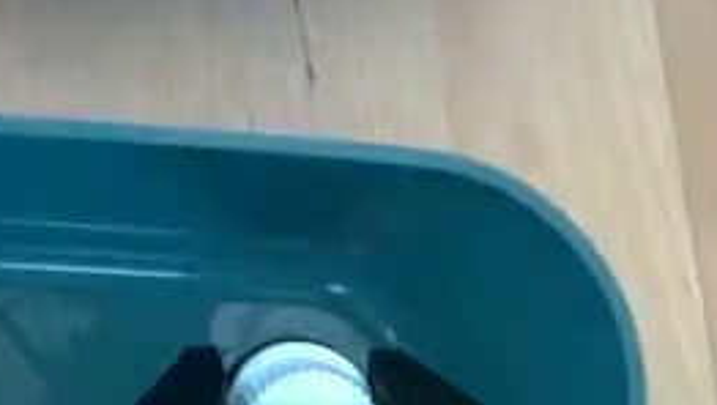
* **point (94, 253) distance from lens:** 154 millimeters
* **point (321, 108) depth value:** 176 millimeters
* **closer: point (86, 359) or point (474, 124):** point (86, 359)
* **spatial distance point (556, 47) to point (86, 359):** 113 millimeters
